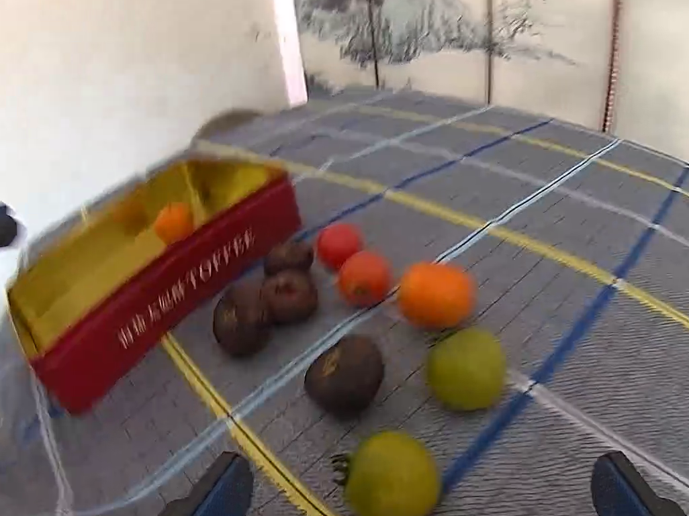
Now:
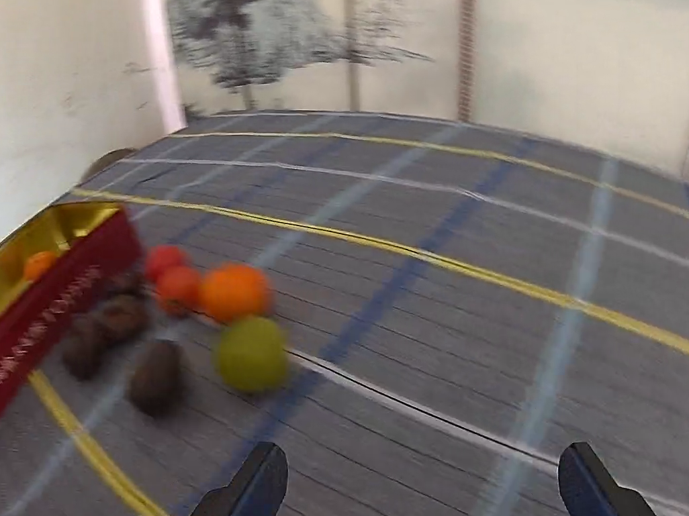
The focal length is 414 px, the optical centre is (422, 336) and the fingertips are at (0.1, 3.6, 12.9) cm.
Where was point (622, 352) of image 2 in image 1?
out of view
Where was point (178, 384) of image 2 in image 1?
[378, 388]
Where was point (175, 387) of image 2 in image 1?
[376, 391]
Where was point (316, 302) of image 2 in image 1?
[514, 315]
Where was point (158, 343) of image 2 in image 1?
[354, 337]
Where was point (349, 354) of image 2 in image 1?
[555, 378]
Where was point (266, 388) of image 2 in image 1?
[480, 405]
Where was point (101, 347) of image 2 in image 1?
[263, 327]
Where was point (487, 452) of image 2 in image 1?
[684, 498]
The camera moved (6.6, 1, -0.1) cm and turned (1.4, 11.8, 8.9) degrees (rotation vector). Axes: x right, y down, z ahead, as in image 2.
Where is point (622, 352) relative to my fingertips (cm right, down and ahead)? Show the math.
Match in image 1: out of view, so can't triangulate
Estimated depth ≈ 21.1 cm
Right of the camera ≈ 11.1 cm
Down from the camera ≈ 0.9 cm
Offset = (right, down, depth) - fingertips = (11.1, 0.9, 21.1) - (0.1, 3.6, 12.9) = (11.0, -2.7, 8.2) cm
Would the fingertips close on that exact spot? no
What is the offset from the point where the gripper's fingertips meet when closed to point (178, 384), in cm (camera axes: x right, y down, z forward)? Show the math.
Match in image 1: (378, 388)
Lens distortion: too large to triangulate
Estimated depth ≈ 17.5 cm
Right of the camera ≈ -11.8 cm
Down from the camera ≈ 2.3 cm
Offset = (right, down, depth) - fingertips = (-11.8, 2.3, 17.5) - (0.1, 3.6, 12.9) = (-11.9, -1.3, 4.6) cm
Would the fingertips close on that exact spot? no
